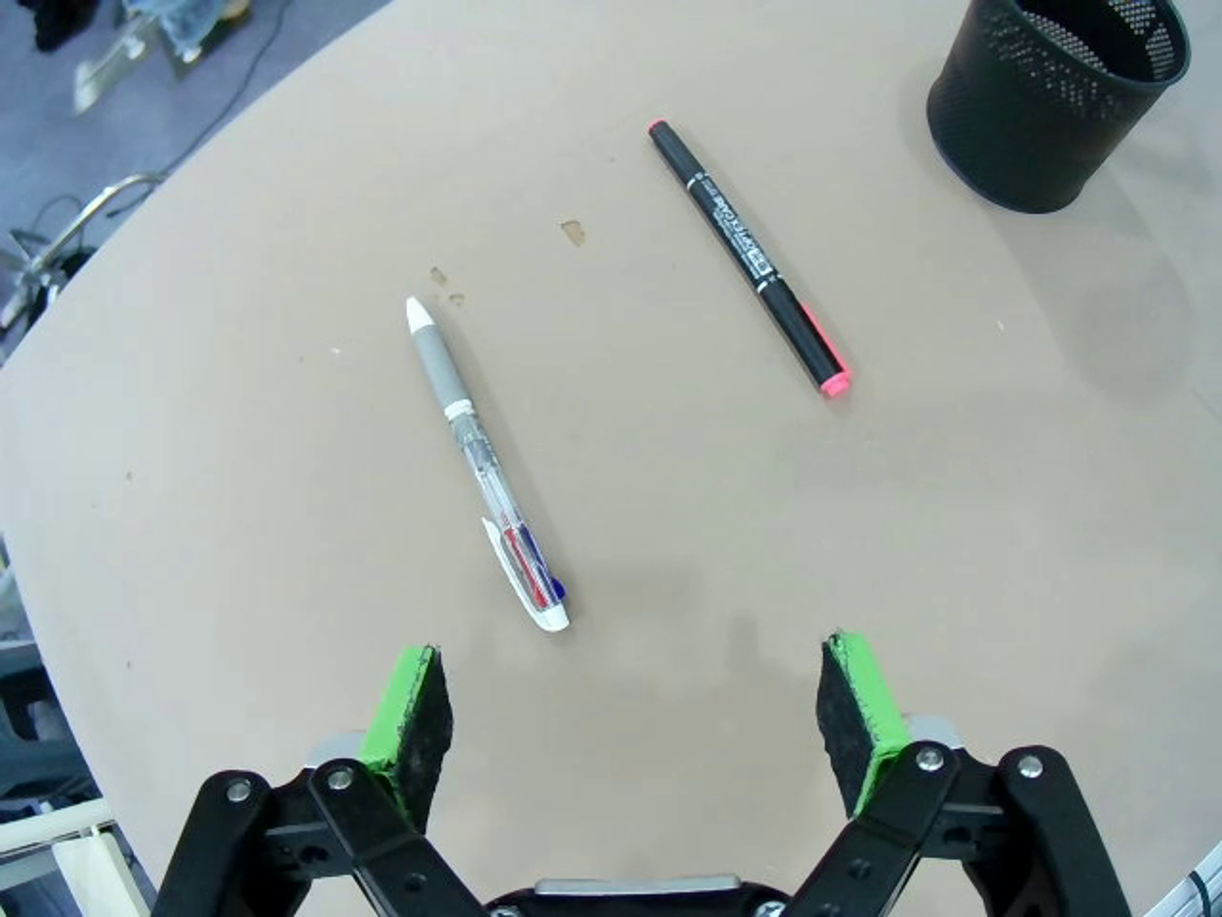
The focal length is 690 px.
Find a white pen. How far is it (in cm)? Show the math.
Pixel: (485, 469)
Edge pixels: (407, 314), (558, 632)
Span in the image = √((558 - 407)² + (632 - 314)²) = 352 px
Physical span ≈ 13.7 cm
Depth = focal length · physical span / span in the image = 690 · 13.7 / 352 = 26.9 cm
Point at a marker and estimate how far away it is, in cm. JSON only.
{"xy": [751, 258], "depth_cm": 24.7}
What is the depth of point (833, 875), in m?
0.074
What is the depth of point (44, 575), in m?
0.293
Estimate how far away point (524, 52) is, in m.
0.280
